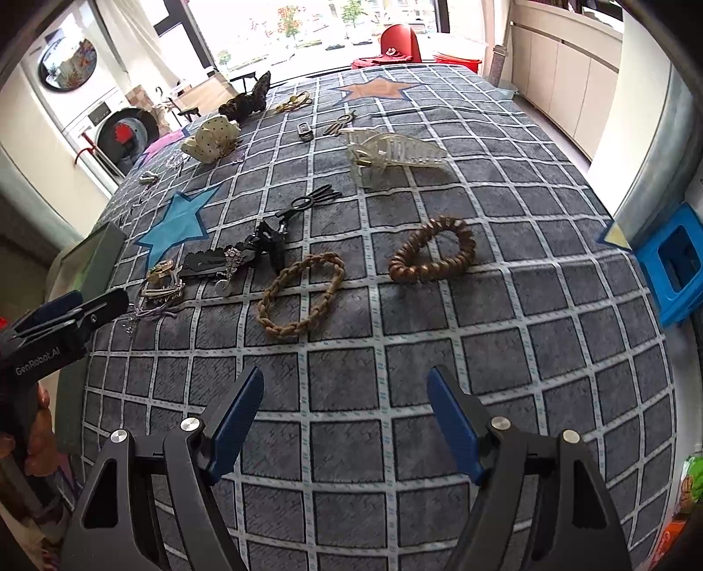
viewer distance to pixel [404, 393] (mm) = 130
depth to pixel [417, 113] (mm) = 253
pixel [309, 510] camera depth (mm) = 109
